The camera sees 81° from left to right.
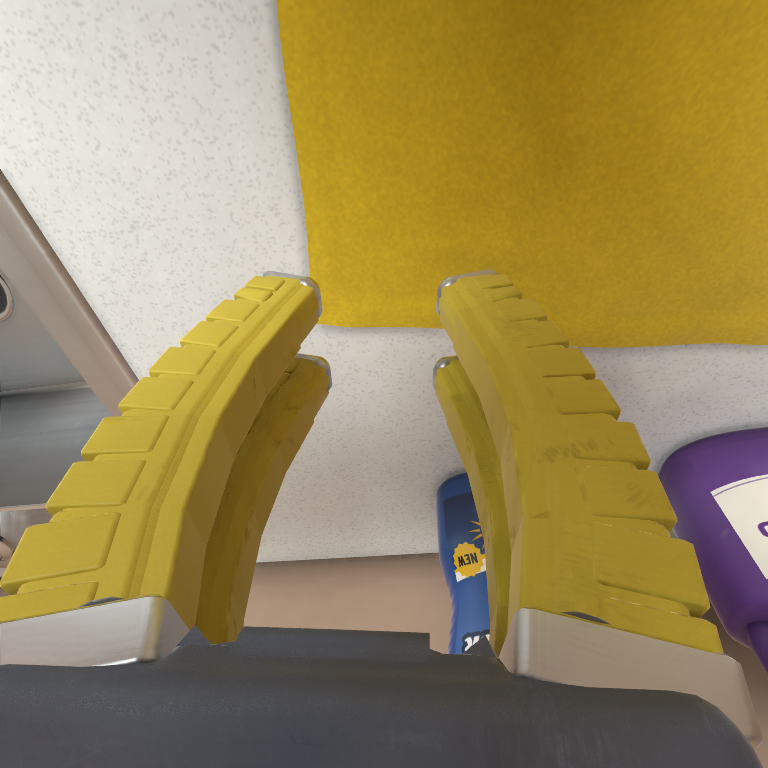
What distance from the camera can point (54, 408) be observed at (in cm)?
52.5

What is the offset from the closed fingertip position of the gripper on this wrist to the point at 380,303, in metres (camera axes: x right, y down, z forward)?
(-0.001, -0.034, 0.118)

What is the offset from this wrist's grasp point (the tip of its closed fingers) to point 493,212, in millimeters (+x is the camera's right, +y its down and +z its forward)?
(57, -74, 83)

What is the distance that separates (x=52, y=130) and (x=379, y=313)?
0.607 feet

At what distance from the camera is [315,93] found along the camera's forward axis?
0.199 m

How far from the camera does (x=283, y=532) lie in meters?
0.430

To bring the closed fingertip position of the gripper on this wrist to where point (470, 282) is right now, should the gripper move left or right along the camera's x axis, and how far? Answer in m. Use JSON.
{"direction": "right", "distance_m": 0.026}

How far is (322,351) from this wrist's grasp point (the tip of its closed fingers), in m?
0.153

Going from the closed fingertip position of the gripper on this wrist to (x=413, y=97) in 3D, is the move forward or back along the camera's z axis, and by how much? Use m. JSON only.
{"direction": "forward", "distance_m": 0.053}

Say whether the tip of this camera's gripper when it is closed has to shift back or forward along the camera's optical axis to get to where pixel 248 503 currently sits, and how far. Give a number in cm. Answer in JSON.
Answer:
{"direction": "back", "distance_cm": 3.7}

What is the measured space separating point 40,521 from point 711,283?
0.577 meters

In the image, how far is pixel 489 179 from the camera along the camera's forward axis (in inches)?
8.64

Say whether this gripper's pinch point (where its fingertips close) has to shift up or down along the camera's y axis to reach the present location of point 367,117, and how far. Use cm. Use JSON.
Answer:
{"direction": "up", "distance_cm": 10.9}

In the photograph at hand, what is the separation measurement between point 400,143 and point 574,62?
79 millimetres

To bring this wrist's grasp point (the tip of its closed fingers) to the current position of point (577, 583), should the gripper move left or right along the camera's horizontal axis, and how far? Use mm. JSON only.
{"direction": "right", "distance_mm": 27}

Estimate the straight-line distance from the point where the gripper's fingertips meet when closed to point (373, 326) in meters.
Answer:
0.129

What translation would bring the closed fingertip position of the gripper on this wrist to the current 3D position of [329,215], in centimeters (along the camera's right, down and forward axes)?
(-2.7, -7.4, 8.7)

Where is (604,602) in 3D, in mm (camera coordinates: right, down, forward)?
(29, 28, 58)

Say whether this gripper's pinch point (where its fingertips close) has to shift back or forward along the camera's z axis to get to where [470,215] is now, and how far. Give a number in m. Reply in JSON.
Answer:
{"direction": "forward", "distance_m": 0.085}

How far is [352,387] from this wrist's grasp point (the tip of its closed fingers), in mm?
168
